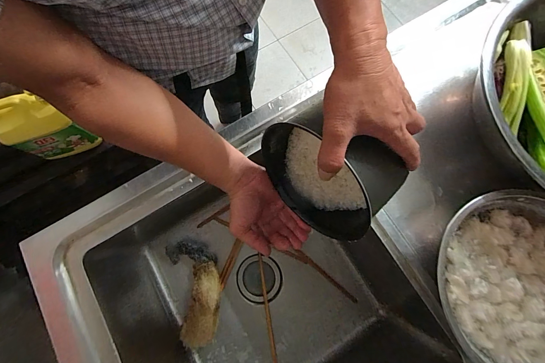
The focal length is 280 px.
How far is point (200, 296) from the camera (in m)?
0.66
